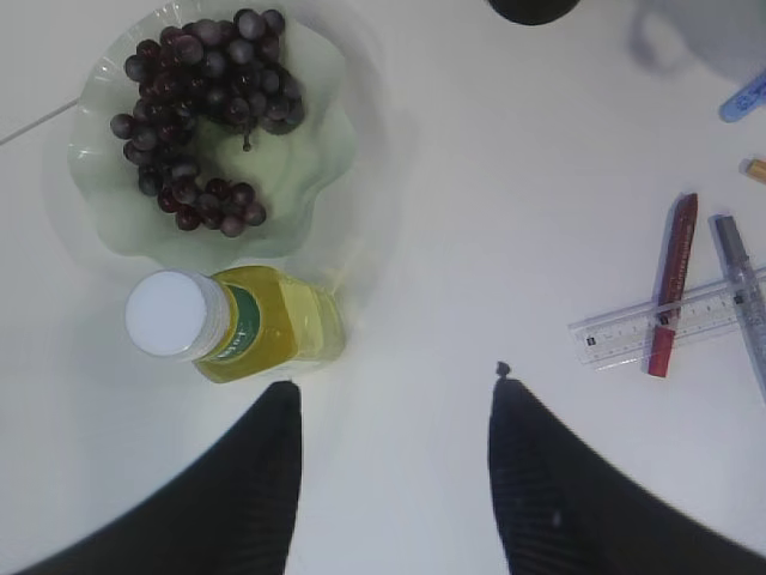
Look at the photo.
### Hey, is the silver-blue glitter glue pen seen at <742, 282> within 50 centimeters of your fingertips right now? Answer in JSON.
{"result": true}

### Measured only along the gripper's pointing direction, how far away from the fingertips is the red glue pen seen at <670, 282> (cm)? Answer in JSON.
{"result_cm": 28.2}

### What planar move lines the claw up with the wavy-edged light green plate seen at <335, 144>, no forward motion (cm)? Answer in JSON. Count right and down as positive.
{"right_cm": -4.1, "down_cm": -0.2}

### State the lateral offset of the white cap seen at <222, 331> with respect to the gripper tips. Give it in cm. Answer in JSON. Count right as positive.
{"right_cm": -7.8}

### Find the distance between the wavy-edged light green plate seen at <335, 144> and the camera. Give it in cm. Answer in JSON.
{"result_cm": 43.7}

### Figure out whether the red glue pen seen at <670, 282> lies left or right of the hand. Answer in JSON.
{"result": "right"}

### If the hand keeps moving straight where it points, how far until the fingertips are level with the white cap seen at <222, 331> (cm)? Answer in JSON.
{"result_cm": 14.0}

